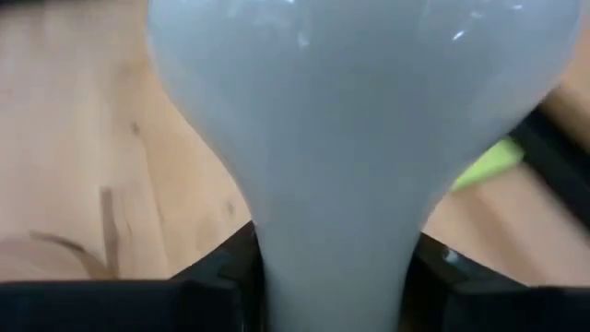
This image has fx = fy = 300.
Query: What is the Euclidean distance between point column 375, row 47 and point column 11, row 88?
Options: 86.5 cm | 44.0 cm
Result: 44.0 cm
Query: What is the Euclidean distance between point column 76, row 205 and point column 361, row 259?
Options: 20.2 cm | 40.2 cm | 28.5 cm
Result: 28.5 cm
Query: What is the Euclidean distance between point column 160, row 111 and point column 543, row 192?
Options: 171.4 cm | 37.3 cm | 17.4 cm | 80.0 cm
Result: 37.3 cm
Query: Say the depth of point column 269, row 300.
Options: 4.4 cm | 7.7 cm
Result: 7.7 cm
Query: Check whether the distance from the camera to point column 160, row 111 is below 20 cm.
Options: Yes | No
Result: No
